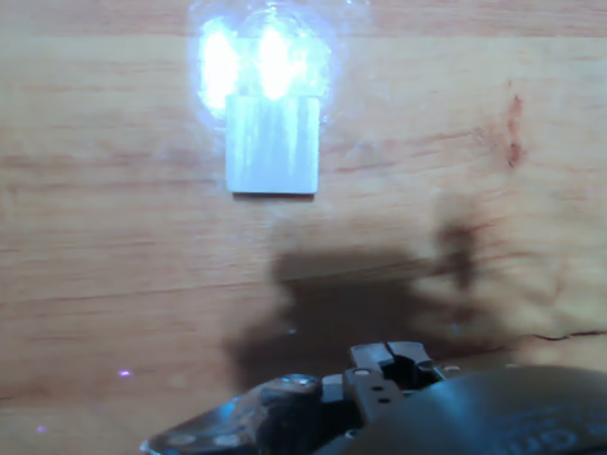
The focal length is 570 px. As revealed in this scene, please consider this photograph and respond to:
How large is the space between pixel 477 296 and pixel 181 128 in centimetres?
24.9

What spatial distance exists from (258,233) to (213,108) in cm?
9.5

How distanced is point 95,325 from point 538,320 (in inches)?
12.95

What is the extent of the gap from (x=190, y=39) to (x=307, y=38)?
0.082 metres

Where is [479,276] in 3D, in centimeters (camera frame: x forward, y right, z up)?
(42.7, 13.0, -3.6)

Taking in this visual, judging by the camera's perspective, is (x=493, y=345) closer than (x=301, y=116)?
No

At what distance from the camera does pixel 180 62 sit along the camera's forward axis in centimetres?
40.0

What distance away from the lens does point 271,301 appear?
42.3cm

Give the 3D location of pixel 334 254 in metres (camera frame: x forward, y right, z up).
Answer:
(0.421, 0.023, -0.020)

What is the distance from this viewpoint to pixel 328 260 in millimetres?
421

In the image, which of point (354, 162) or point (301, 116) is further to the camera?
point (354, 162)

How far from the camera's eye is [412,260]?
42.4 cm

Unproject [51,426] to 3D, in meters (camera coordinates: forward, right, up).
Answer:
(0.429, -0.191, -0.151)

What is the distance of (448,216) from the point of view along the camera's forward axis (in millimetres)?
421

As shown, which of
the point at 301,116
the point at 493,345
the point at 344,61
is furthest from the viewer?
the point at 493,345

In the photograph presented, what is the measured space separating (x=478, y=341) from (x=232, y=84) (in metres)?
0.262

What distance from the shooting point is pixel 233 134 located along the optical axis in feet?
1.153

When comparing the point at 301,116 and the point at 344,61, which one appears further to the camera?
the point at 344,61

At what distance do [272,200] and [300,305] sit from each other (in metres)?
0.081

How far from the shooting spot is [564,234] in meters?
0.426

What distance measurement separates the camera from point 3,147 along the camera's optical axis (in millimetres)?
402

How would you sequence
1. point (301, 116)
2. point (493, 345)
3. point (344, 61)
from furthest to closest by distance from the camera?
point (493, 345) → point (344, 61) → point (301, 116)

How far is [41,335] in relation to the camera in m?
0.420
